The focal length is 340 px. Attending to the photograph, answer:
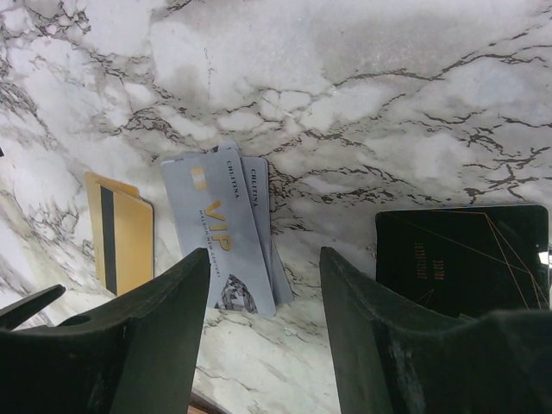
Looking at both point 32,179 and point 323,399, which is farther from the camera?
point 32,179

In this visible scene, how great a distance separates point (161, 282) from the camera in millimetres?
100

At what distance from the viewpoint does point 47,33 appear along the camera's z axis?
205mm

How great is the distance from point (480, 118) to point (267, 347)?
0.151 m

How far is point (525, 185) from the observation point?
4.22 inches

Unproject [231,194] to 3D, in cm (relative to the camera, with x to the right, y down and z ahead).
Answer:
(-2.3, -0.7, 16.3)

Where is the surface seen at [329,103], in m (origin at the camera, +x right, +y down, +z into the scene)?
(0.020, -0.041, 0.131)

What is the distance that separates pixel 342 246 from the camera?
0.147m

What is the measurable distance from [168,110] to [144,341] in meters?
0.132

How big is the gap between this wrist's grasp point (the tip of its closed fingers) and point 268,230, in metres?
0.016

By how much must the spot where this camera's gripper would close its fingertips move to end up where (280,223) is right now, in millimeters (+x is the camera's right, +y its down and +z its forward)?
(7, -13, 11)

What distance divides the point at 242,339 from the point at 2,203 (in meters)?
0.276

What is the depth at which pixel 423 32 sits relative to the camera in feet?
0.357

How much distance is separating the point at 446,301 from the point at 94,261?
0.244m

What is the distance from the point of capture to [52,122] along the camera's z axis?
0.759 ft

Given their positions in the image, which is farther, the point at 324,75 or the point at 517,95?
the point at 324,75

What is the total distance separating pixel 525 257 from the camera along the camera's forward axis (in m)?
0.110

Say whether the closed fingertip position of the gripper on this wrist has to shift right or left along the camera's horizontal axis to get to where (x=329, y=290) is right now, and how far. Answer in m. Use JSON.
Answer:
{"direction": "right", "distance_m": 0.023}

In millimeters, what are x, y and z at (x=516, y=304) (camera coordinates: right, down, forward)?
(82, 33, 115)

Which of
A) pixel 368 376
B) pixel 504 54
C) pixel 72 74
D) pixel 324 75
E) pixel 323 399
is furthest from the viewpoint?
pixel 72 74

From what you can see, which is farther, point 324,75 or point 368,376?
point 324,75

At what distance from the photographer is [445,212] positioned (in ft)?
0.387

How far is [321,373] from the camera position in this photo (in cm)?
17.5

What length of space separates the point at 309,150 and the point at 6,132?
0.872ft

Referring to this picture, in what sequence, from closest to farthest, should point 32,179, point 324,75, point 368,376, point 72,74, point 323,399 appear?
1. point 368,376
2. point 324,75
3. point 323,399
4. point 72,74
5. point 32,179

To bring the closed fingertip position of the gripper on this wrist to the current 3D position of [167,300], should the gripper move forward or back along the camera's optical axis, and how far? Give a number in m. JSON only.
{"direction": "back", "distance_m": 0.061}

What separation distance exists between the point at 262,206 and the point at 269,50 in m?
0.067
